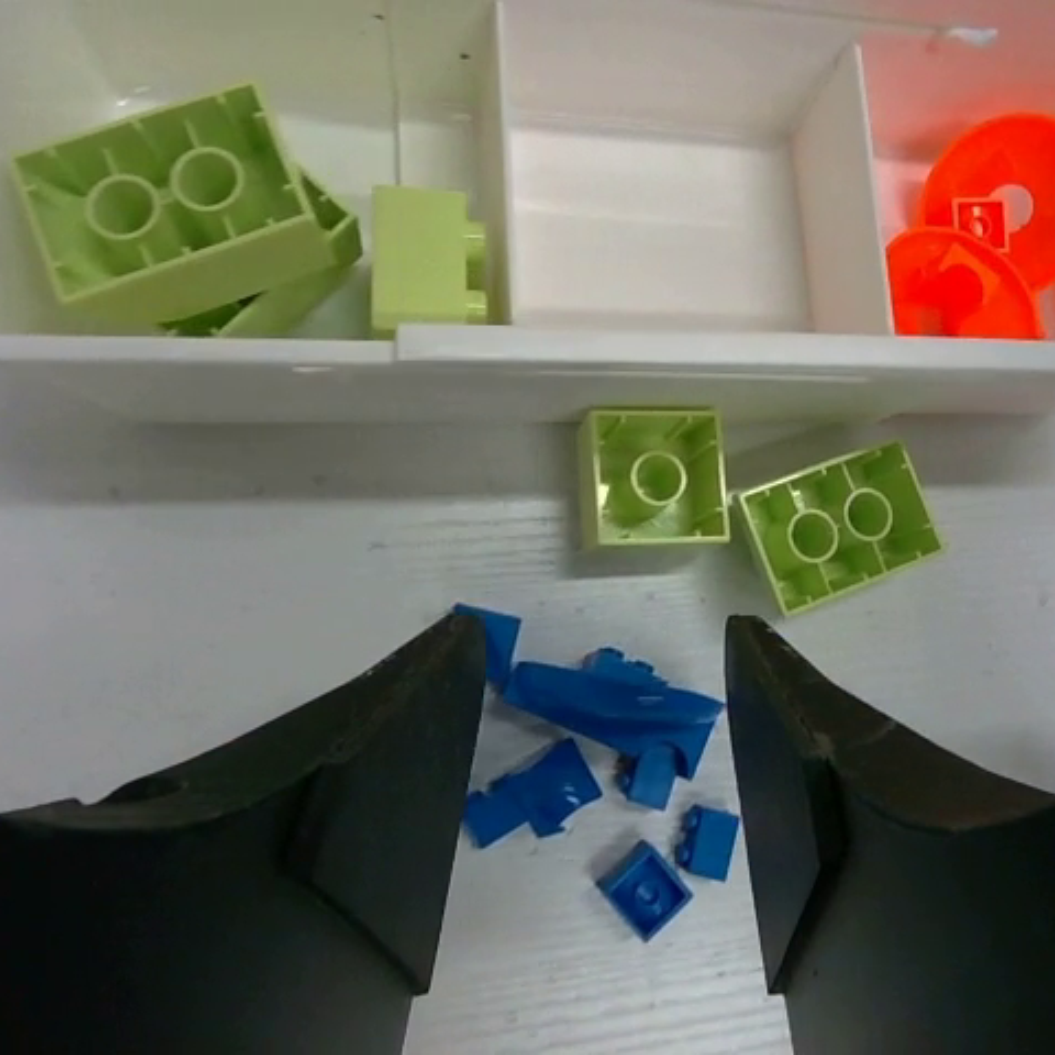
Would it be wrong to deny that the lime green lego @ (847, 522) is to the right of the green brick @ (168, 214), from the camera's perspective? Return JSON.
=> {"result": "yes"}
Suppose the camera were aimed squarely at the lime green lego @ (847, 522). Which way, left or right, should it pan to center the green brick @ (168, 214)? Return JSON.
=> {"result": "left"}
